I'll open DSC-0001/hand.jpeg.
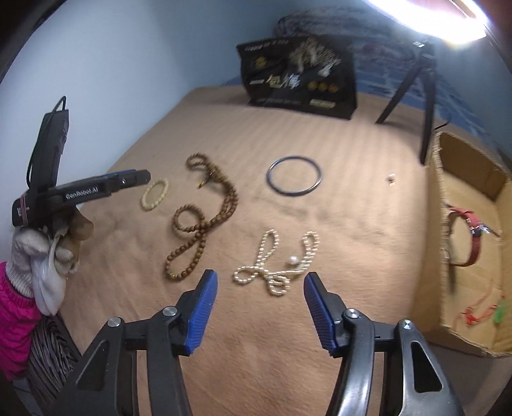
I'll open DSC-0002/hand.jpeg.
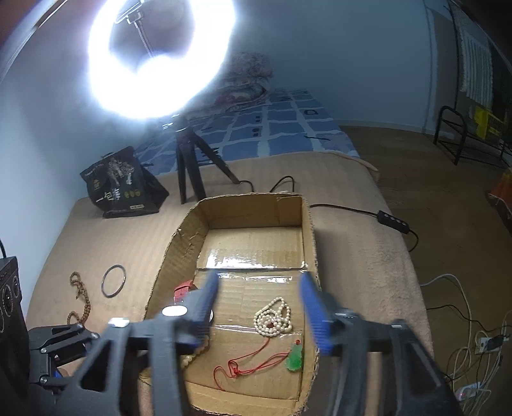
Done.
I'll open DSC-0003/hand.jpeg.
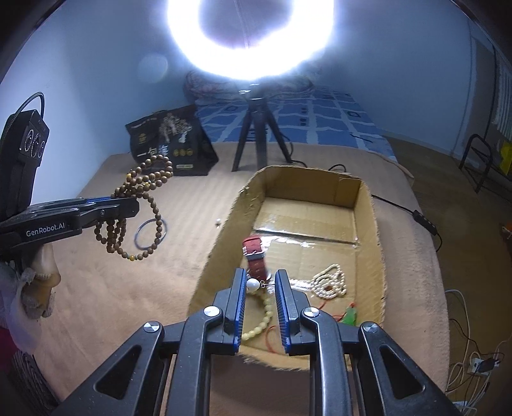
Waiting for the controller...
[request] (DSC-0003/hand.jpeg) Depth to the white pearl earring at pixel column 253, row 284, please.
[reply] 18.4 cm
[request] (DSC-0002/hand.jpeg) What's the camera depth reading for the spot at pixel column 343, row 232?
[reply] 28.5 cm
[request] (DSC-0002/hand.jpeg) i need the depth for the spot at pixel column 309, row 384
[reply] 11.5 cm
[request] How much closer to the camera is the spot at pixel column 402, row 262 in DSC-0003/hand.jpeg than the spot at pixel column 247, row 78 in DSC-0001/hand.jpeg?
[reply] 11.4 cm
